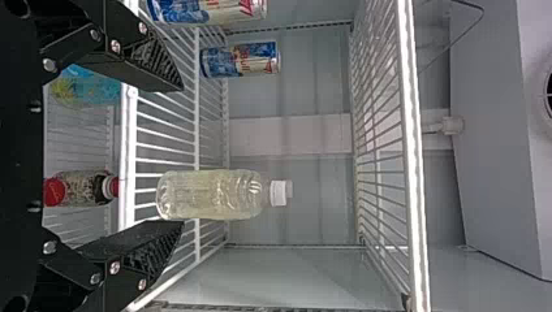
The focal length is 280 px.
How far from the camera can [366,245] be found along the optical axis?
0.539 metres

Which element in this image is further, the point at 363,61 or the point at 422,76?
the point at 422,76

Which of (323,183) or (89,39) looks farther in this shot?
(323,183)

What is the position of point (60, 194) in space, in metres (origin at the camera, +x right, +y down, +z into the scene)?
(-0.296, 0.053, 0.377)

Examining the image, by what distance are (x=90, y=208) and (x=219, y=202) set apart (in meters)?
0.436

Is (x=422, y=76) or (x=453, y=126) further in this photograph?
(x=422, y=76)

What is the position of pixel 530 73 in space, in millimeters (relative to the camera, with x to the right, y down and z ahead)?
(340, -111, 381)

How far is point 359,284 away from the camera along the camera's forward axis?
37.4cm

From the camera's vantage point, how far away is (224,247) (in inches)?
23.01

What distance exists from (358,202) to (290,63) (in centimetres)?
33.7

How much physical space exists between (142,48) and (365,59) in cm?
41.2

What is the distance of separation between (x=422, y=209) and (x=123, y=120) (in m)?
0.304

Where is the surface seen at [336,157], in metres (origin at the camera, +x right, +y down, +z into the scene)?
(0.121, 0.007, 0.613)

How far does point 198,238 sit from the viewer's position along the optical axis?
441 millimetres

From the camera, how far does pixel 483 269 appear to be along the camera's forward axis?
41.5 centimetres

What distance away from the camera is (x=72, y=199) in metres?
0.486

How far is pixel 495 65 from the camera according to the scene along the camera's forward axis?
17.22 inches

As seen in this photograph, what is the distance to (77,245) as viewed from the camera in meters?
0.564

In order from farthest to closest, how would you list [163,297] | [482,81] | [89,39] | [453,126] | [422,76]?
[422,76], [453,126], [482,81], [163,297], [89,39]

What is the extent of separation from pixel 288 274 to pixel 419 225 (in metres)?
0.228

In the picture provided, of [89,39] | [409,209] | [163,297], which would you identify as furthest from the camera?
[163,297]

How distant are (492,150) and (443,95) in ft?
0.577

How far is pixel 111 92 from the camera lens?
19.24 inches
